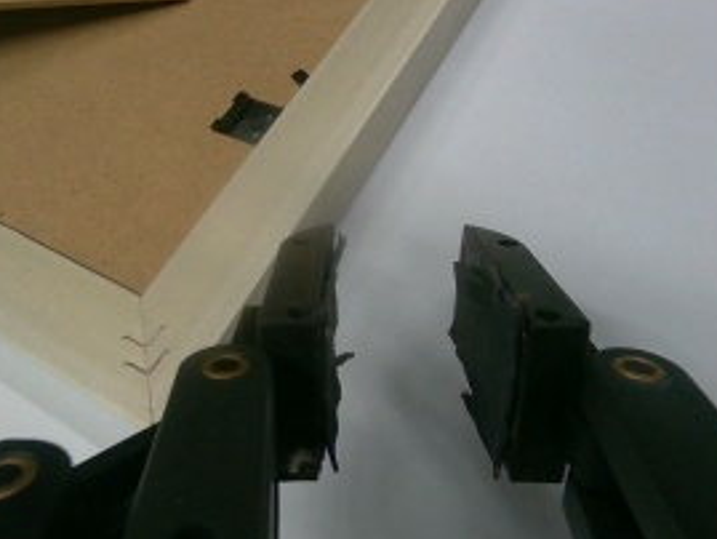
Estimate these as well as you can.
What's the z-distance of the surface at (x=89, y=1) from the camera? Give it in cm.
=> Depth: 17.6 cm.
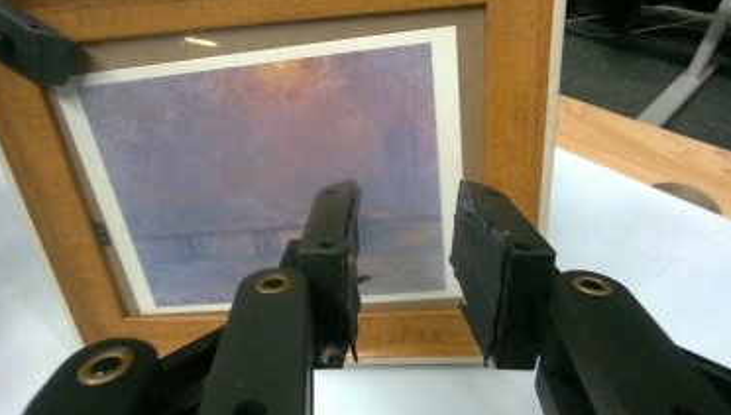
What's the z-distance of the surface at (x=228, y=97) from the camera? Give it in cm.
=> Depth: 17.9 cm.
